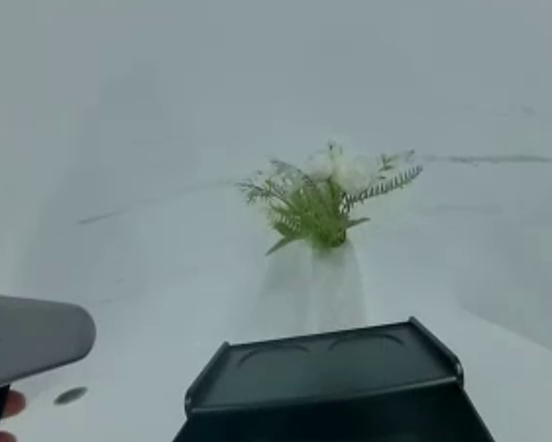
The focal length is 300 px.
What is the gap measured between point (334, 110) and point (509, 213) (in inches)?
15.90

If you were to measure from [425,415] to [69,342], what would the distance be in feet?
0.797

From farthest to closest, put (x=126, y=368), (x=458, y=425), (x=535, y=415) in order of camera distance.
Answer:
(x=126, y=368) → (x=535, y=415) → (x=458, y=425)

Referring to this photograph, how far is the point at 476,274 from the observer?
1.722 feet

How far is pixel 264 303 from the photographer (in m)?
0.514

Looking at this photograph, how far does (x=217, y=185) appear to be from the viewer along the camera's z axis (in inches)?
20.64

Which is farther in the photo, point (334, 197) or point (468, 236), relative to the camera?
point (468, 236)

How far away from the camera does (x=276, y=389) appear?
0.219 meters

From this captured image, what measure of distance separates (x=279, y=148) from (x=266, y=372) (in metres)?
0.381

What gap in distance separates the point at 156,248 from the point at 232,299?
0.540 feet

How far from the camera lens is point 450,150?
53.6 cm

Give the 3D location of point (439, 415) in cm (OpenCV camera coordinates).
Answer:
(13.2, 14.6, 18.1)

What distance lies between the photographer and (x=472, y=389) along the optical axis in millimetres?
258

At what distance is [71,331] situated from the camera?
0.325 feet

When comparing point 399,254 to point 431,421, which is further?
point 399,254

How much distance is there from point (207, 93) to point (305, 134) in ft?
0.604

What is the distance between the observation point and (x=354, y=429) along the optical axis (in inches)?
7.57

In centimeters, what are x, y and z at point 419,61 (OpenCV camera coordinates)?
(26.2, -31.9, 54.4)

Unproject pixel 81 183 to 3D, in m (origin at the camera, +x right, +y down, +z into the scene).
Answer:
(-0.355, -0.087, 0.522)

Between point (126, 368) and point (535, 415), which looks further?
point (126, 368)

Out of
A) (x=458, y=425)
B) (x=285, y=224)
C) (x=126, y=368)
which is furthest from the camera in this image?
(x=126, y=368)

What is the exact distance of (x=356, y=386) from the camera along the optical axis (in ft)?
0.665

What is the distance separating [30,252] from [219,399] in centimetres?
54.4
